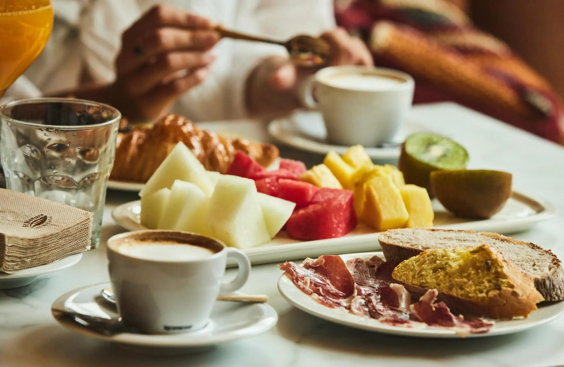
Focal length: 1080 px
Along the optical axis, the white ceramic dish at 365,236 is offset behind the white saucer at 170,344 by 7.9 in.
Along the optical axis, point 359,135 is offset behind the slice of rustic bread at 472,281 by 18.1 in.
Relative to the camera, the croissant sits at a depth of 38.3 in.
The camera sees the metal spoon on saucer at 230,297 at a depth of 26.9 in.
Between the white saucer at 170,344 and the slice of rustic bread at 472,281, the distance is 7.7 in.
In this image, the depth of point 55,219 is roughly 28.5 in.
